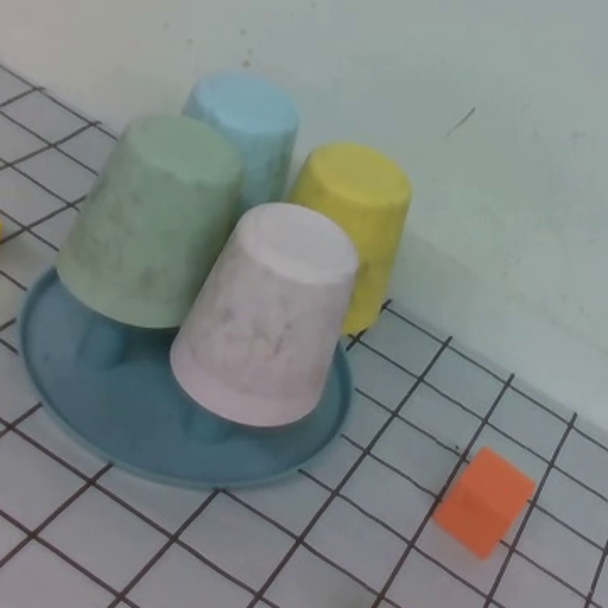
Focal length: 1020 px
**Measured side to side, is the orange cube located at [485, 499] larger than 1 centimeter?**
yes

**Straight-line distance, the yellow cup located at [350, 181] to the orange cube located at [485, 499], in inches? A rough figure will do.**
6

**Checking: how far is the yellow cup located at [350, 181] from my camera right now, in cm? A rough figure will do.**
45

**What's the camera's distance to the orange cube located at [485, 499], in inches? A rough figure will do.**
18

